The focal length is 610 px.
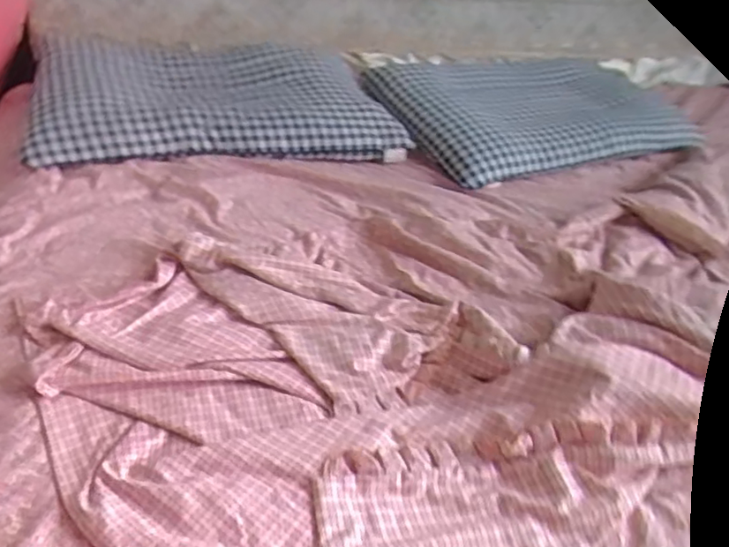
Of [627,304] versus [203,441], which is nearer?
[203,441]

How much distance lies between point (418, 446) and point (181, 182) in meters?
0.66

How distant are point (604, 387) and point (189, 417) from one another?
433mm

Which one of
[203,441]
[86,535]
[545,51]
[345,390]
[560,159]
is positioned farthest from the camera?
[545,51]

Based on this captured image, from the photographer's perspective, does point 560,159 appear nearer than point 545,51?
Yes

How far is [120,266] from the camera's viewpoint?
840mm

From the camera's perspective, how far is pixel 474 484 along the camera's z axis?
0.60m

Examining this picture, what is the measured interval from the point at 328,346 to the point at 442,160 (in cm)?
63.0

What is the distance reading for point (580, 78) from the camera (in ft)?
4.90

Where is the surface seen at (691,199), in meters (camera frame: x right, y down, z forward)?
(0.573, -0.129, 1.069)

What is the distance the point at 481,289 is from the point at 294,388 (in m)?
0.35

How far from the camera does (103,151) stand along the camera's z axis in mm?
1059

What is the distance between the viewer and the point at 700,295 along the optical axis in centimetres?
78.1

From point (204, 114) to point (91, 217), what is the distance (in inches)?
13.40

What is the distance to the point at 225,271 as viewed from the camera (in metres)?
0.82

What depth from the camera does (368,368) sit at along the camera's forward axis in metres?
0.70

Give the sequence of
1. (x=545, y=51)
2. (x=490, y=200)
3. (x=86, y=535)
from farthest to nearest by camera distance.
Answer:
1. (x=545, y=51)
2. (x=490, y=200)
3. (x=86, y=535)

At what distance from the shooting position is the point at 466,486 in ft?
1.96

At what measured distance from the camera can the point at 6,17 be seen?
1.27 metres

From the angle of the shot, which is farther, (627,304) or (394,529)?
(627,304)

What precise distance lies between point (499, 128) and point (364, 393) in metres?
0.77

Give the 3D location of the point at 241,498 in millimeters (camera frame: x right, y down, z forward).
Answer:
(-111, 202, 550)

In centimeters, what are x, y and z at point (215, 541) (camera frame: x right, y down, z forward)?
(-12.6, 22.7, 51.9)
